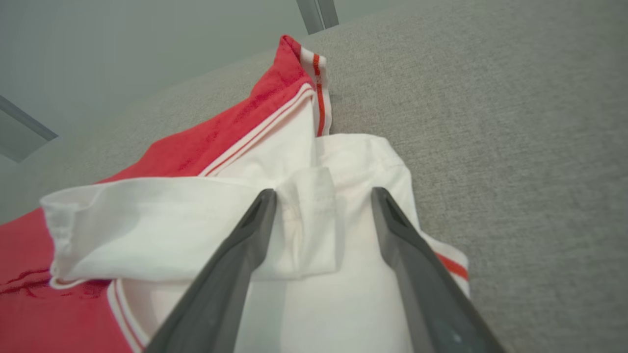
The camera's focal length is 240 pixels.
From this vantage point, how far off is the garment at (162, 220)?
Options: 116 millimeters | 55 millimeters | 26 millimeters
116 millimeters
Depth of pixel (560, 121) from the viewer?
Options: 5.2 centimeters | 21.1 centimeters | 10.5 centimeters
10.5 centimeters
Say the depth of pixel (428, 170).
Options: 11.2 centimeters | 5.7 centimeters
11.2 centimeters
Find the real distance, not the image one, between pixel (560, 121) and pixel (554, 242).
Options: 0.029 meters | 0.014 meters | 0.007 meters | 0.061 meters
0.061 meters
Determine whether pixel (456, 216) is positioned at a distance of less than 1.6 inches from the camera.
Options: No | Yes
No
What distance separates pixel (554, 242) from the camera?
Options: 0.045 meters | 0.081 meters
0.081 meters
